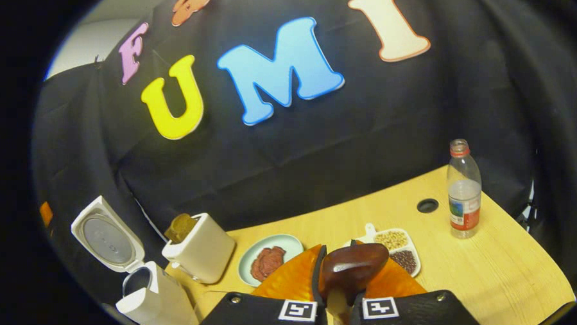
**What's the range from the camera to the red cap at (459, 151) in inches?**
8.9 in

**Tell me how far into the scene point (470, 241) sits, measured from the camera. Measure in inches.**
9.9 in

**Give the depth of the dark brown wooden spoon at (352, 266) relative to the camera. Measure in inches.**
3.1 in

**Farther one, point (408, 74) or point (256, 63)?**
point (256, 63)

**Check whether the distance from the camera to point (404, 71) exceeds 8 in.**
yes

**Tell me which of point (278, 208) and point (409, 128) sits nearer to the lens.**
point (409, 128)

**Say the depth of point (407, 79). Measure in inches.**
19.0 in

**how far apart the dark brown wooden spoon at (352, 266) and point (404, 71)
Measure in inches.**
24.2 in

